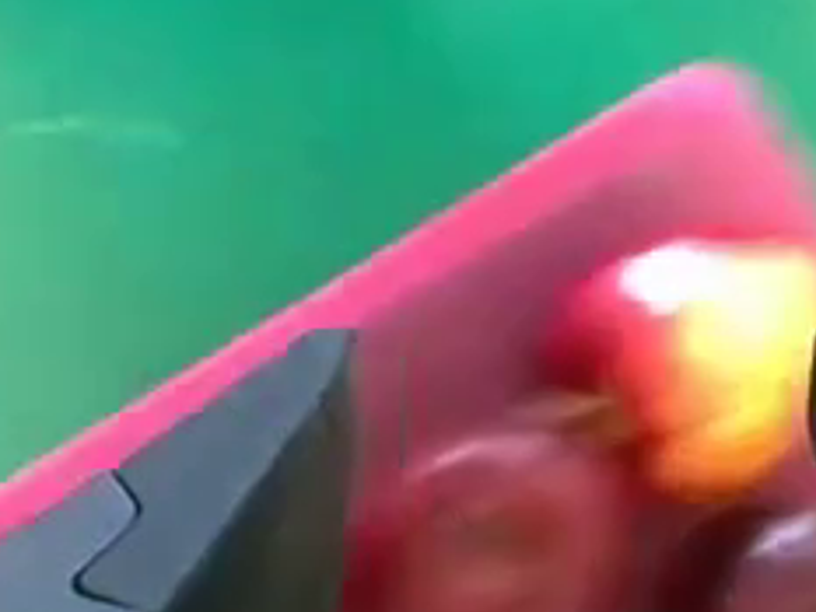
* **the pink-red tray depth from viewpoint:** 36.6 cm
* **true width of the red apple at (688, 326):** 7.4 cm
* **spatial distance the red apple at (688, 326) to the glossy red fruit at (499, 547):** 7.9 cm
* **the glossy red fruit at (499, 547) range from camera:** 28.6 cm
* **the red apple at (688, 326) z distance from camera:** 31.5 cm
